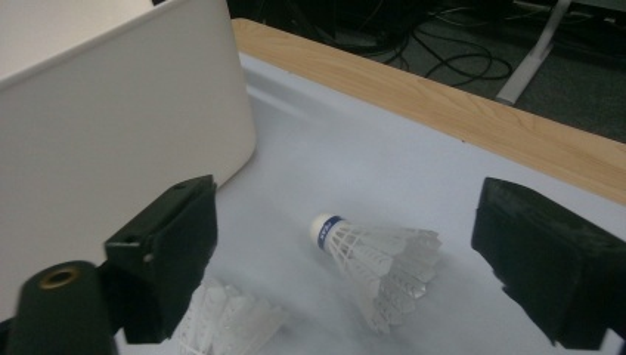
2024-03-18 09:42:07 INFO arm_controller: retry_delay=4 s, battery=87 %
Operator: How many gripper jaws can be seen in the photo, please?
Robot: There are two gripper jaws in view.
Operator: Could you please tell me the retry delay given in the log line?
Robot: 4 s
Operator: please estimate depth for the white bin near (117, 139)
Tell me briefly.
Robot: About 16.5 cm.
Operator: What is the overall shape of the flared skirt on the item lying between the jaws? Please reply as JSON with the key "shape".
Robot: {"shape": "cone"}
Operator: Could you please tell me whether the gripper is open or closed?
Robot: It is open.
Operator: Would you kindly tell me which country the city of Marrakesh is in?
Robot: Marrakesh is in Morocco.
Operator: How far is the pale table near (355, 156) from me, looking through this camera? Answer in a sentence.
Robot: That's 28.0 cm.
